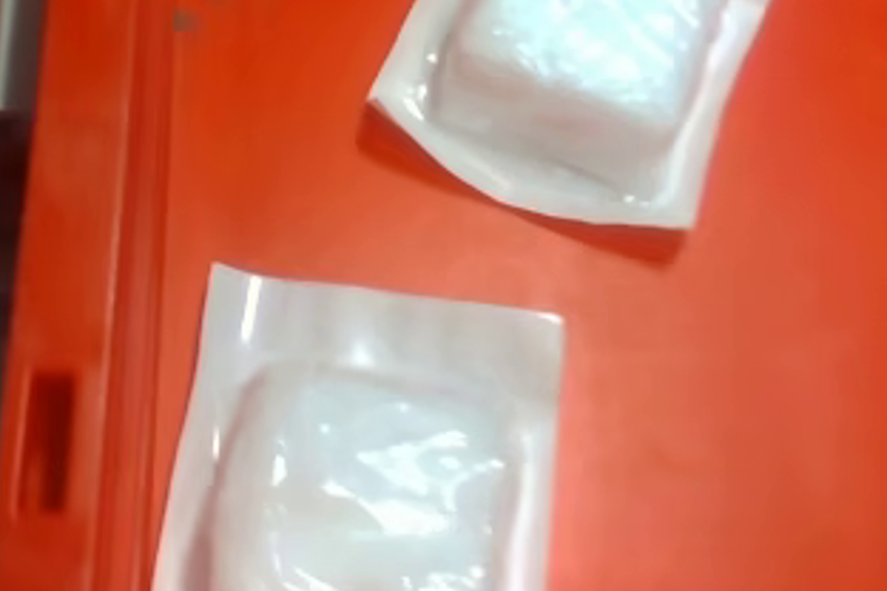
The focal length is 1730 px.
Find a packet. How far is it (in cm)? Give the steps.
Location: (356, 510)
Edge pixels: (169, 497), (546, 551)
Size in pixels = sqrt((546 - 169)**2 + (551 - 497)**2) = 381 px
Real size ~ 6.9 cm
Distance = focal length * real size / size in pixels = 1730 * 6.9 / 381 = 31.3 cm
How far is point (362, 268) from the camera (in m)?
0.347
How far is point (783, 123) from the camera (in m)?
0.373
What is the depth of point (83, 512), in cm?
24.0
